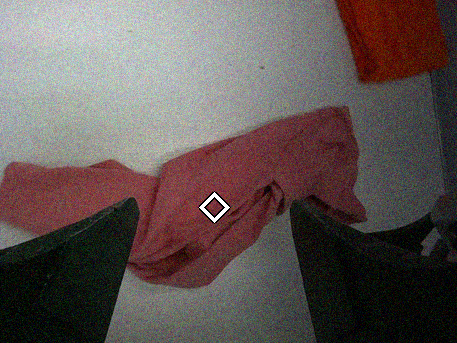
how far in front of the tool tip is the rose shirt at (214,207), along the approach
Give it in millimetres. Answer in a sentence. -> Counting only the direction the gripper points, the rose shirt at (214,207) is ahead of the jaw tips by 114 mm.
